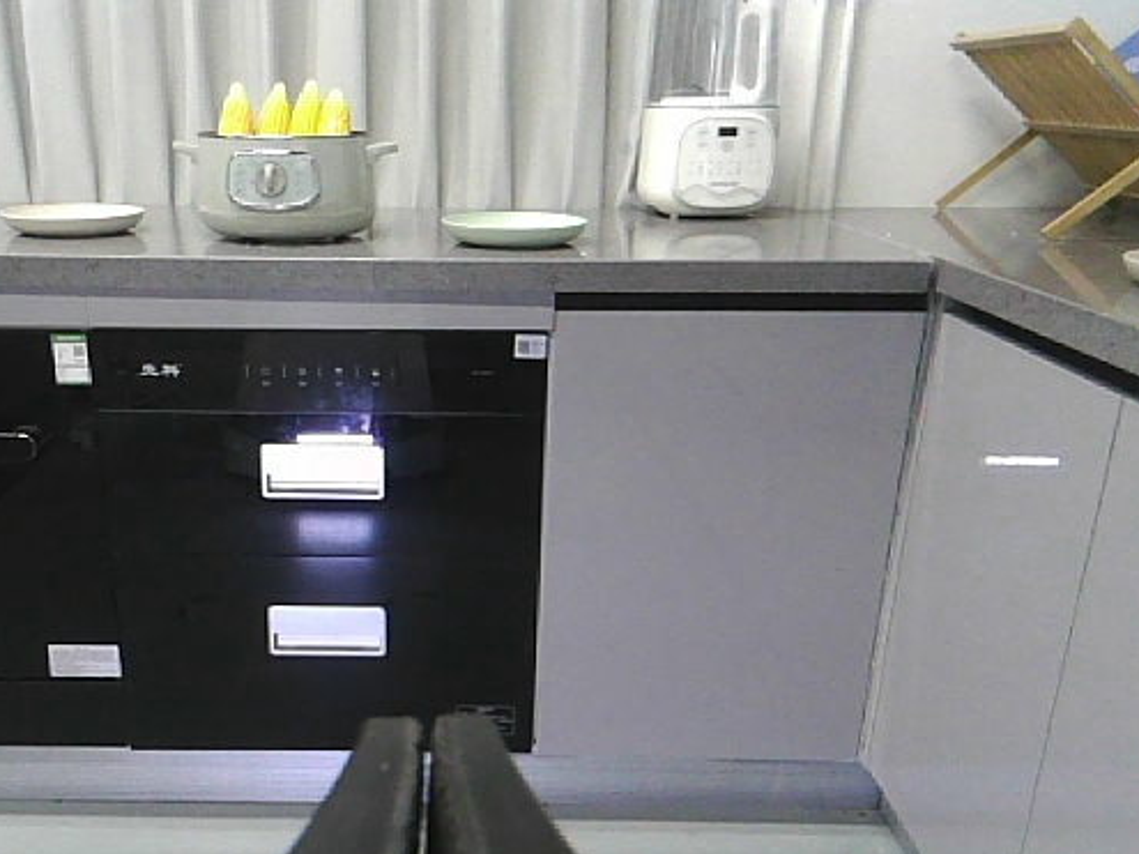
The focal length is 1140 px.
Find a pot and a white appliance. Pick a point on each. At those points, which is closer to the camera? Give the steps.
Pot: at (263, 185), depth ~ 146.6 cm
White appliance: at (709, 125), depth ~ 174.4 cm
Compare the depths: 146.6 < 174.4
Answer: pot
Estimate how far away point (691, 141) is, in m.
1.753
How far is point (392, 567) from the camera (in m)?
1.574
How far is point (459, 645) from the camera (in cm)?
161.7
